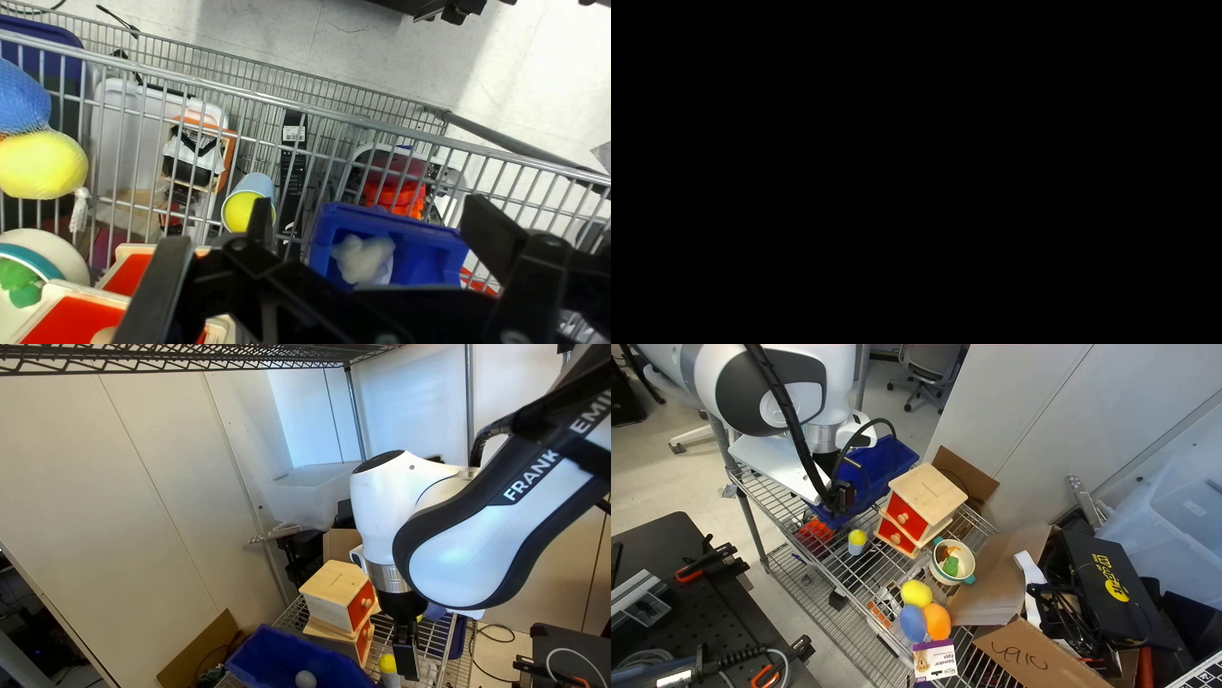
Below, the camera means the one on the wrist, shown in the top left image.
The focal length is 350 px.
The blue tray seen at [420, 235] is less than 26in from camera, true? Yep.
how far is point [536, 14] from the blue tray seen at [420, 235] in real life
[inches] Roughly is fine. ~40in.
From the camera, how far is point [563, 143]? [inches] Roughly is fine. ~45in.
Find the distance between point [536, 14] and the camera. [inches] Roughly is fine. ~40in.
